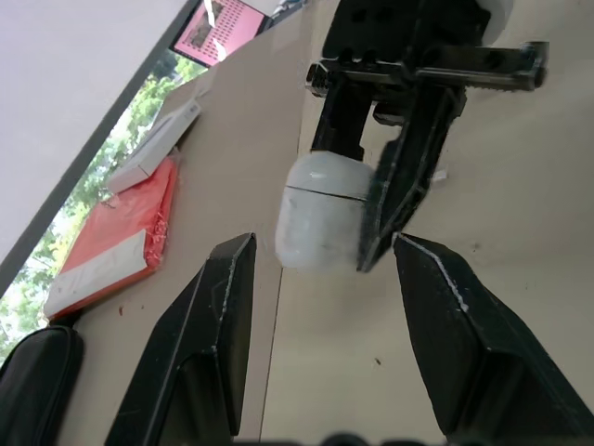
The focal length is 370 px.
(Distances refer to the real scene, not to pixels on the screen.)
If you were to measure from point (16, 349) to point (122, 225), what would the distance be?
0.568ft

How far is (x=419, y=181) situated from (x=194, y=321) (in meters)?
0.096

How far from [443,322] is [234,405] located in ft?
0.141

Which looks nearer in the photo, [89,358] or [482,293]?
[482,293]

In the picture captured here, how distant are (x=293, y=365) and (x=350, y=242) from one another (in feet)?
0.385

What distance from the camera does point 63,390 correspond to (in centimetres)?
35.8

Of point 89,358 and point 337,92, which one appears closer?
point 337,92

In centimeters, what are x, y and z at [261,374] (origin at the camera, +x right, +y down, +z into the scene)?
(-2.4, 9.8, 23.4)

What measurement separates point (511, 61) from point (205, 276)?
0.111 meters

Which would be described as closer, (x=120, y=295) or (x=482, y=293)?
(x=482, y=293)

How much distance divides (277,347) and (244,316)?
17.0 cm

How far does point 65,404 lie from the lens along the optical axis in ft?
1.170

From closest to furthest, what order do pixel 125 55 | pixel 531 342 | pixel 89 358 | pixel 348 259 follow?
pixel 531 342, pixel 348 259, pixel 89 358, pixel 125 55

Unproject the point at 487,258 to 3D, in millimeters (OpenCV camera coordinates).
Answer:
(92, 18, 178)

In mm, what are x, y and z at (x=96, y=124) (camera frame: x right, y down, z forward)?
(-463, -223, 825)

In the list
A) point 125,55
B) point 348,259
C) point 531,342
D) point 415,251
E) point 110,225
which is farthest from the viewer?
point 125,55

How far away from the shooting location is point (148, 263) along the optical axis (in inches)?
15.33

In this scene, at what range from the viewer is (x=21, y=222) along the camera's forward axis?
2.199 ft

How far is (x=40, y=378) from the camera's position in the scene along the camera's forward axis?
35.2 centimetres

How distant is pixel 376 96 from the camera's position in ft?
0.533

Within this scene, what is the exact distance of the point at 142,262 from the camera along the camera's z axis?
15.15 inches

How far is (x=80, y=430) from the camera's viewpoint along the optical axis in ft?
1.036

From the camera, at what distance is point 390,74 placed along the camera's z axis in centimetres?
13.5
